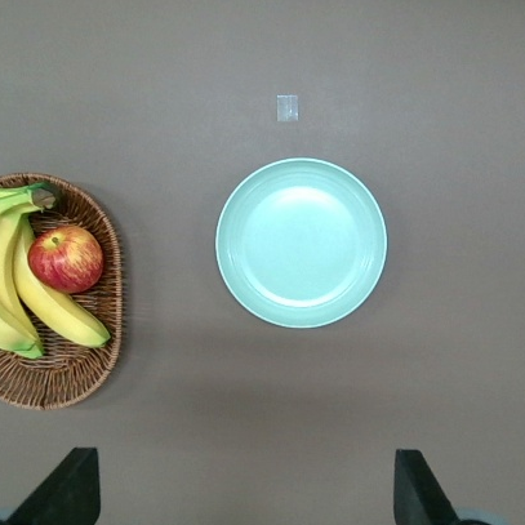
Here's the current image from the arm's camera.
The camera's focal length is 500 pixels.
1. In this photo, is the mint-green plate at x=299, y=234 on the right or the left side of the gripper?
Right.
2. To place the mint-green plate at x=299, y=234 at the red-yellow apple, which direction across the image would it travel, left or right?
Left.
